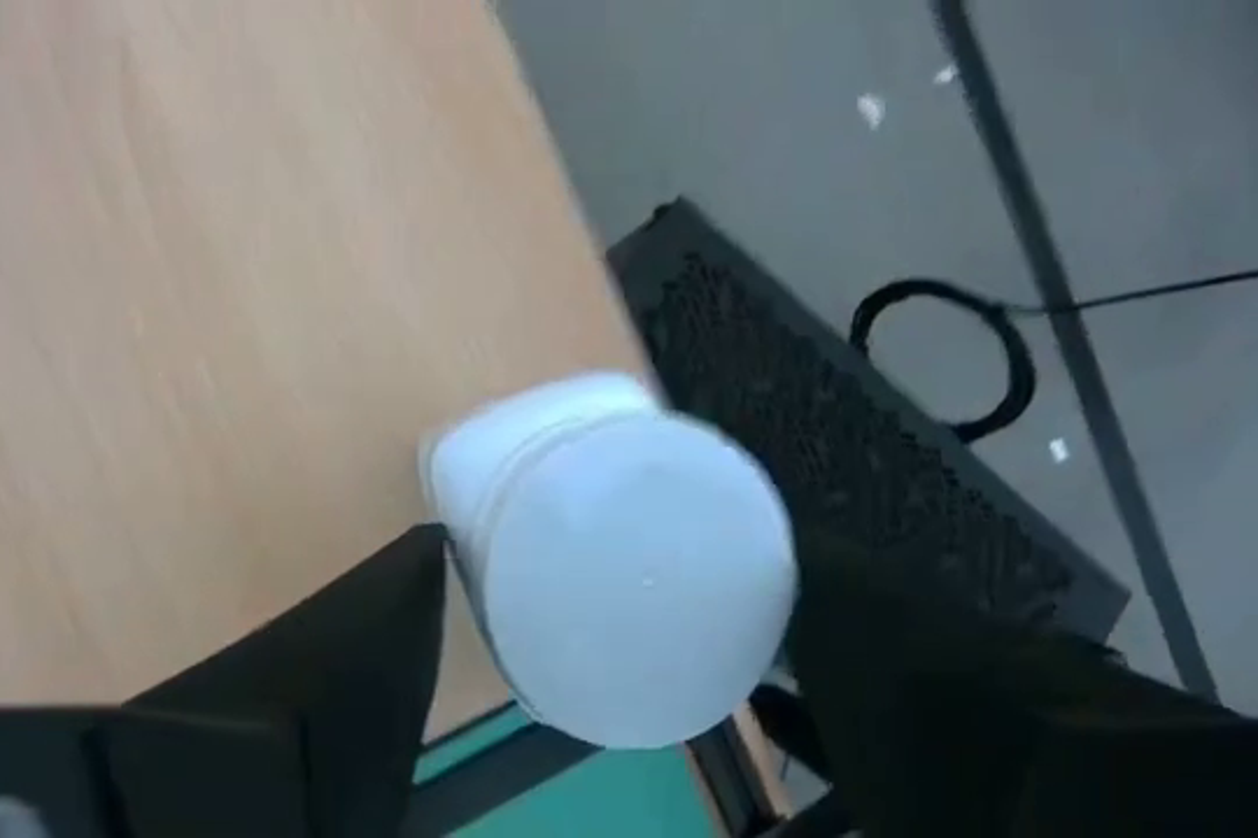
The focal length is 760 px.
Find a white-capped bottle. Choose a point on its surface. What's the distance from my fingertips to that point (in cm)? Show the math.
Where the fingertips would meet: at (606, 554), depth ~ 10.9 cm
White-capped bottle: at (613, 559), depth ~ 9.2 cm
Ahead = object depth - fingertip depth = 9.2 - 10.9 = -1.7 cm
Right of the fingertips ~ -0.1 cm
Down from the fingertips ~ -0.2 cm
Total distance = sqrt(ahead**2 + right**2 + down**2) = sqrt((-1.7)**2 + (-0.1)**2 + (-0.2)**2) = 1.7 cm
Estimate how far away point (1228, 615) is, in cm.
148.4
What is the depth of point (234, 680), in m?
0.062
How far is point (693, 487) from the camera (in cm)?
9.3
